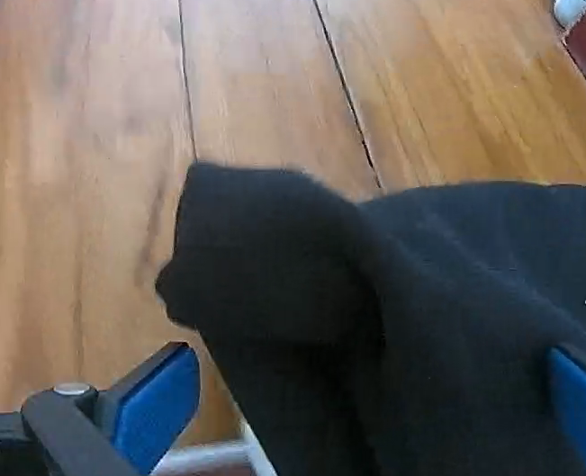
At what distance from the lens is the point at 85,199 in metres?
0.322

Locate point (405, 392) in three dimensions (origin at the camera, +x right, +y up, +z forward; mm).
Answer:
(25, -35, 150)

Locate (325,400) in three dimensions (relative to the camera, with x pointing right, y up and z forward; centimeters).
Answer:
(0.8, -4.0, 16.2)

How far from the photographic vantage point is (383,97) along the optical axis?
1.710ft

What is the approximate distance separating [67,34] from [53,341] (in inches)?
8.27

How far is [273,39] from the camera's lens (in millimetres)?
497

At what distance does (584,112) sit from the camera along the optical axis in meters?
0.747

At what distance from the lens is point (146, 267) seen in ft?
1.032

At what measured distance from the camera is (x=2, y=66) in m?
0.348

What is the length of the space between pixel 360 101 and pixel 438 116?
84 millimetres

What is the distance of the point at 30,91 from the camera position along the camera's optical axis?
0.346 meters

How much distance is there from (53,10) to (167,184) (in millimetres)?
153

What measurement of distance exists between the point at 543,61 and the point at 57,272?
690 mm

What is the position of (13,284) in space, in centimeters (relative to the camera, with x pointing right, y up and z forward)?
(-12.1, -2.0, 27.4)

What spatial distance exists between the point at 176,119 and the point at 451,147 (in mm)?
237

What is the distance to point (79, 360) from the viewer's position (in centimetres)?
26.8

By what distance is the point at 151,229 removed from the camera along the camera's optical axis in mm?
331
